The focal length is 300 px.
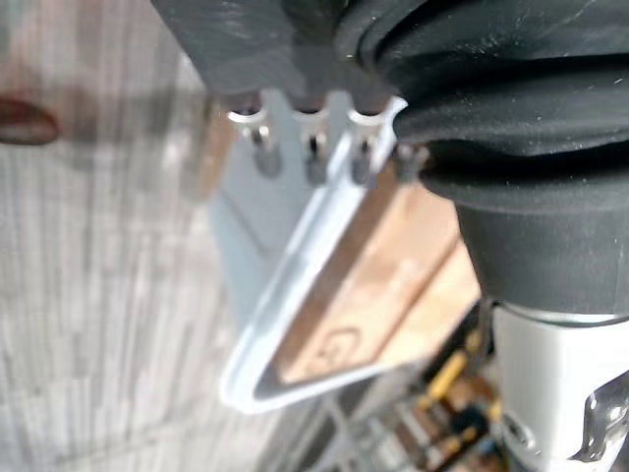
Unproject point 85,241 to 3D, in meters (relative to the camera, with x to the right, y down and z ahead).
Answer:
(-0.493, -0.010, 0.613)

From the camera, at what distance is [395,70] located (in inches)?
2.54

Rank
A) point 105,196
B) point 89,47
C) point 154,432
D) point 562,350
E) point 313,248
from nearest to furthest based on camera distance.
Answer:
point 562,350 → point 313,248 → point 89,47 → point 105,196 → point 154,432

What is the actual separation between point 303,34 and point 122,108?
1.908ft

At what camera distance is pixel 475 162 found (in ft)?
0.220

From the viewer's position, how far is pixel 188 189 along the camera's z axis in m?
0.660

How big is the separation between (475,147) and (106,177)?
26.51 inches

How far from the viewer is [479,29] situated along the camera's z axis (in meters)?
0.051

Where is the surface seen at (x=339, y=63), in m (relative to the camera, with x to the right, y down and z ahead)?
(0.004, -0.051, 0.084)

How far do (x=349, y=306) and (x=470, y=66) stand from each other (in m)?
0.239

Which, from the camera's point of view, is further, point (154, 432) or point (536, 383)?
point (154, 432)

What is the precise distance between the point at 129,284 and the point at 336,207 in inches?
28.85

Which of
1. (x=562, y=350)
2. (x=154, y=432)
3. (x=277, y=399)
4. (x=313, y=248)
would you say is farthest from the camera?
(x=154, y=432)

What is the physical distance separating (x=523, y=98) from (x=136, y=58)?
24.06 inches

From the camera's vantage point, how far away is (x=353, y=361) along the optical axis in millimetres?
368

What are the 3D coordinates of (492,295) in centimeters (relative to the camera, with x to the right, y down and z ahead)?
(5.0, 1.4, 8.8)

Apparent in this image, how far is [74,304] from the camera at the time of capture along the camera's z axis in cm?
69.0

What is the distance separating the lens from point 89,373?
2.721 ft

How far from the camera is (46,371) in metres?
0.757

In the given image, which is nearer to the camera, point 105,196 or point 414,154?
point 414,154

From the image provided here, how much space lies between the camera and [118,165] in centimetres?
55.9
